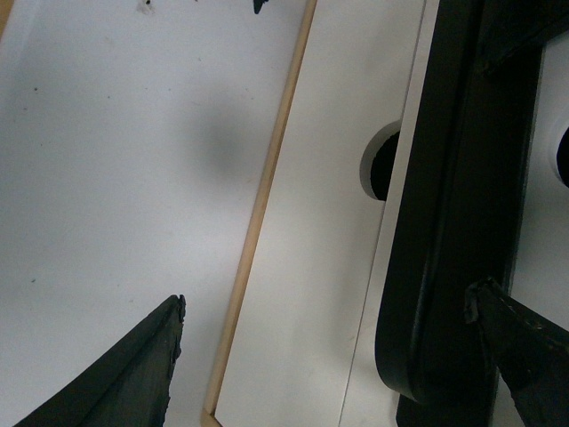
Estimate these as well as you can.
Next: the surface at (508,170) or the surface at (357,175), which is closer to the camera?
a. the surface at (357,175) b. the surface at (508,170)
b
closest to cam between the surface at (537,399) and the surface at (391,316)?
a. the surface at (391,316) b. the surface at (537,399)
b
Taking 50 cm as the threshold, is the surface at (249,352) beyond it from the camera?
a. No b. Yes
a
